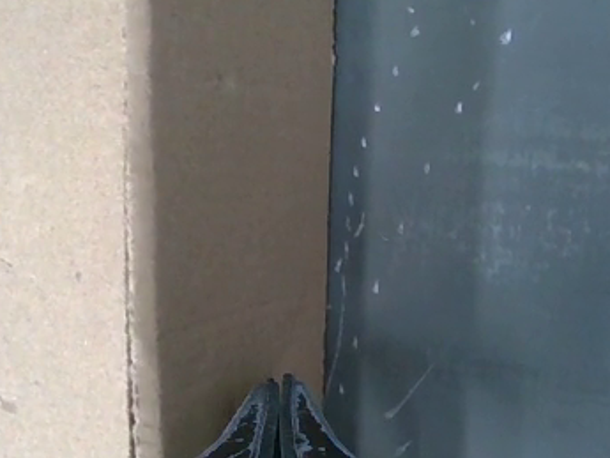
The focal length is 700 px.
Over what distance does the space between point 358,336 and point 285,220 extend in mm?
38

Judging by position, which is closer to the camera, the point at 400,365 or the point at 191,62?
the point at 191,62

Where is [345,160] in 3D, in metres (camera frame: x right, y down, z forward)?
(0.010, -0.016, 0.169)

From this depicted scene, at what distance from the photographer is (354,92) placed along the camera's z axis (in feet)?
0.55

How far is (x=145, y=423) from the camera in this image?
0.12 m

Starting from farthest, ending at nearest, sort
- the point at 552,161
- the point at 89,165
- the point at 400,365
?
the point at 400,365
the point at 552,161
the point at 89,165

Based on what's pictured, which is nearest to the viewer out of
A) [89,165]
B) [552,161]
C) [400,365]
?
[89,165]

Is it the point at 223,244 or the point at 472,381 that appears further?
the point at 472,381

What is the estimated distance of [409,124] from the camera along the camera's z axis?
0.525ft

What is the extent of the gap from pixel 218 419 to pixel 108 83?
0.07 meters

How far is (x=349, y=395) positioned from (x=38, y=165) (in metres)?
0.09

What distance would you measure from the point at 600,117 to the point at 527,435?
2.71 inches

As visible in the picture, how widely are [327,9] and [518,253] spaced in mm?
70

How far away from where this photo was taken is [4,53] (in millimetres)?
132

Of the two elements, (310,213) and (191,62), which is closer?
(191,62)

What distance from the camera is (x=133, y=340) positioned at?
0.12 metres

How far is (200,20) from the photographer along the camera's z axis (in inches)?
4.91

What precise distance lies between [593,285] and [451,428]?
47mm

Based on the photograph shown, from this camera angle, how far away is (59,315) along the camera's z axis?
131 mm

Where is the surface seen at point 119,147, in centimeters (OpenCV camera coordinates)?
(-3.1, -1.3, 11.7)

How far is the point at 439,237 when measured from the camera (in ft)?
0.52

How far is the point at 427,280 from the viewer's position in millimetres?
160

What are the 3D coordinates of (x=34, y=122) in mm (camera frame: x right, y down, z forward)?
(-50, -19, 129)
